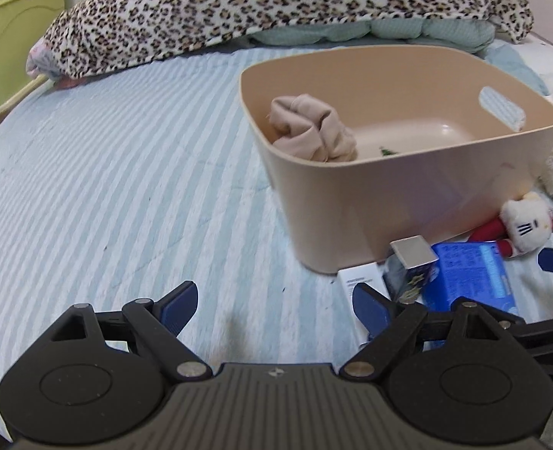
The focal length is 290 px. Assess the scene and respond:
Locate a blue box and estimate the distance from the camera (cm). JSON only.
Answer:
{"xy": [471, 278], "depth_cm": 16.5}

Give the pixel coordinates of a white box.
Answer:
(360,278)

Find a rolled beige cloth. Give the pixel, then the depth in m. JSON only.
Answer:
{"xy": [310, 128], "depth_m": 0.253}

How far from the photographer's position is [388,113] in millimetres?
327

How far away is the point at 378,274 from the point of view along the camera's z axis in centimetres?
20.0

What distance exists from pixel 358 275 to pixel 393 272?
1.13 inches

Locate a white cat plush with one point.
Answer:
(524,228)

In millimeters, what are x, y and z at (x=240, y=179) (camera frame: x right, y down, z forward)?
(-38, -48, 299)

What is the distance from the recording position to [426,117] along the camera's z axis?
13.23 inches

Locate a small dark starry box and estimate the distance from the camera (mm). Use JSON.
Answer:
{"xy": [413, 270], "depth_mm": 165}

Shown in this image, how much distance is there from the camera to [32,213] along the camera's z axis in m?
0.300

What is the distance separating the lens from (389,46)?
0.877 ft

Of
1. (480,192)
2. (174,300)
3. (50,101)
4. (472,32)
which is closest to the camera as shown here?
(174,300)

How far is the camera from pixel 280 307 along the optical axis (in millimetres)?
206

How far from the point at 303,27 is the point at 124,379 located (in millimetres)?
718

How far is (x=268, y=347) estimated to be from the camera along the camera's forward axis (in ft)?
0.614

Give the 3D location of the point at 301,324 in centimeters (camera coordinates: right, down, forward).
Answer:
(1.8, 7.1, 19.6)

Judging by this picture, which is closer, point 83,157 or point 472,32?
point 83,157

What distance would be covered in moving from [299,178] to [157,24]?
26.97 inches

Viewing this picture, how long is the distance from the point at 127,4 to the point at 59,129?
1.283ft

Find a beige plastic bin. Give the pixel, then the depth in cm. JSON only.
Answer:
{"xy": [352, 205], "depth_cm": 15.3}

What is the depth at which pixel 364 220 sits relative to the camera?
0.542 feet

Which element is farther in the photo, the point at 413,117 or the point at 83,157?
the point at 83,157
